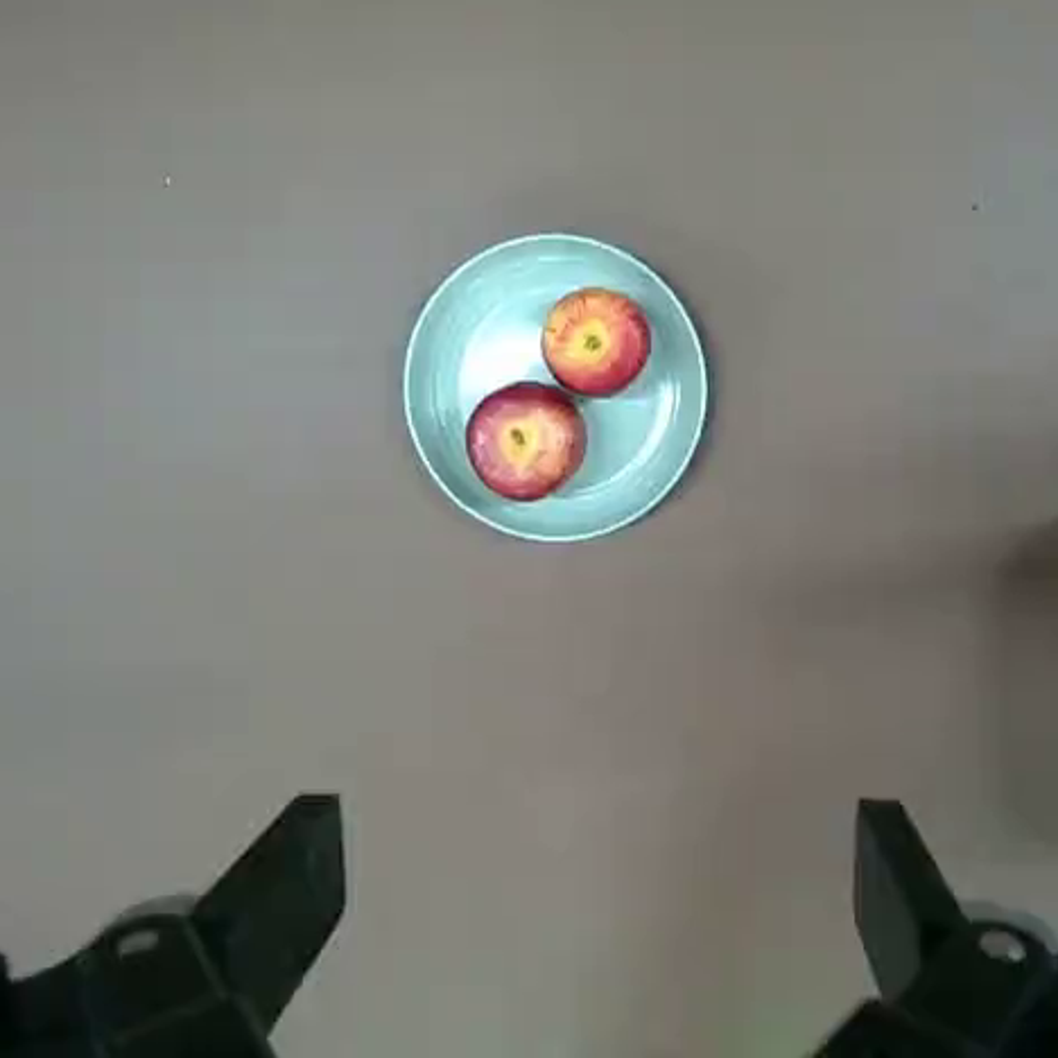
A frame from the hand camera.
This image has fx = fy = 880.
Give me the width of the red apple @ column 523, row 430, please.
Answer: 7.1 centimeters
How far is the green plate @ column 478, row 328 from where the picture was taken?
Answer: 58.9 centimeters
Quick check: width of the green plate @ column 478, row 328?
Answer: 20.0 centimeters
